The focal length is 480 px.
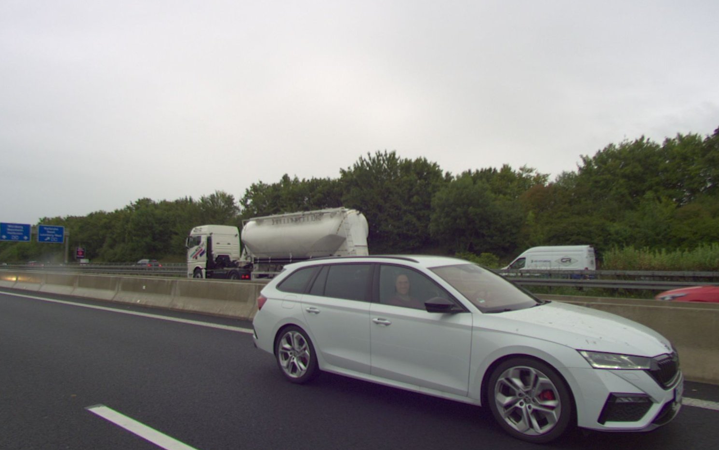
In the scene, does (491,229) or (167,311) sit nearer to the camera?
(167,311)

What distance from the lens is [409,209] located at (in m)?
53.4

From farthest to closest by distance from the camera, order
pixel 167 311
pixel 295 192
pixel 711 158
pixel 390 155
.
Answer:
pixel 295 192 > pixel 390 155 > pixel 711 158 > pixel 167 311

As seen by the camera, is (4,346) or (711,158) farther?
(711,158)

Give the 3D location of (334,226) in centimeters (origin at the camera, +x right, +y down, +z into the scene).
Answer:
(-111, 7, 2129)

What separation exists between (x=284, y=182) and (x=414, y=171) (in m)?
21.8

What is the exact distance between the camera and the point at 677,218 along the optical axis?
38.6 m

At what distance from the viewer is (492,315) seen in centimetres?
466

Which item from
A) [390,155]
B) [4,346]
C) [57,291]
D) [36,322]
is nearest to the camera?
[4,346]

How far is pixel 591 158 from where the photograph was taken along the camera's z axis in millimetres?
49587

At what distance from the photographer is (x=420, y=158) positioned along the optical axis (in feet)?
190

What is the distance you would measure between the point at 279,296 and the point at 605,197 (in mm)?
47015

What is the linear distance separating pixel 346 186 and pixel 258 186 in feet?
73.5

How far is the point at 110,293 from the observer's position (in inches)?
609

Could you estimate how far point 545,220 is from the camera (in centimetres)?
4572

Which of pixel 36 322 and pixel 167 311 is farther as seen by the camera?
pixel 167 311

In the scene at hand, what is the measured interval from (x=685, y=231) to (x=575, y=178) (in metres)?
13.3

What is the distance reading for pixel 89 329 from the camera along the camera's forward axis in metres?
9.88

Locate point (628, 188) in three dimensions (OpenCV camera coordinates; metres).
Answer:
(24.56, -3.17, 45.18)

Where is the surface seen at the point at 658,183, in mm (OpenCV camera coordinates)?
(26738, -3586, 44442)

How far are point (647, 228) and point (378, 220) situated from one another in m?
29.3

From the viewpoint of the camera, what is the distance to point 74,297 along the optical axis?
1687 cm

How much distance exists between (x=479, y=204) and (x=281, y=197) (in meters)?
30.7
